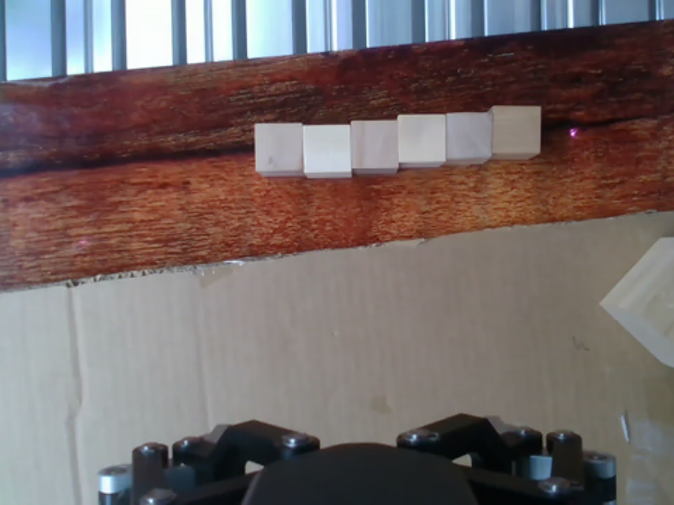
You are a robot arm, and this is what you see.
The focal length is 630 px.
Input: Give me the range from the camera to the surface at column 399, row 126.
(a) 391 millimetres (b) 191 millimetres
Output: (a)
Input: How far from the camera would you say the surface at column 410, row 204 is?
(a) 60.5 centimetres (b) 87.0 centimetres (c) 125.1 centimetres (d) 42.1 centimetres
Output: (d)
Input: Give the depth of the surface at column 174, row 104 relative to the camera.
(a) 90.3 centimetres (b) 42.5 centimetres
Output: (b)
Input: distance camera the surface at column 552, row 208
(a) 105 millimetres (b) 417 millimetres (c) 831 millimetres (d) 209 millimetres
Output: (b)
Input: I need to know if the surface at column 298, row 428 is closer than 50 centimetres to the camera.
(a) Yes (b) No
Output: (a)
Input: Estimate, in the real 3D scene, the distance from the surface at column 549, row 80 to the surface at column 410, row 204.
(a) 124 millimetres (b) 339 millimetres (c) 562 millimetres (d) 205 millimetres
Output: (a)
